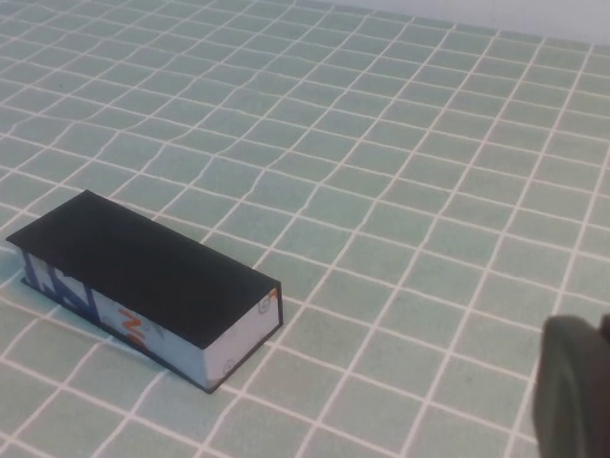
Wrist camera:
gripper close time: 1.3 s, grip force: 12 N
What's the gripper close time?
The gripper close time is 1.3 s.
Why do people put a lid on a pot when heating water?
The lid traps heat and steam, so the water boils faster.
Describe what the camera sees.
A rectangular box with a black top and printed white sides sits on a greenish surface with a white grid, with a dark gripper part at the lower right edge.
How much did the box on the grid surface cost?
I can't tell its price from the photo.
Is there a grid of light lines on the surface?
Yes, there is.
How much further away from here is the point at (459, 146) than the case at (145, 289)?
7.9 in
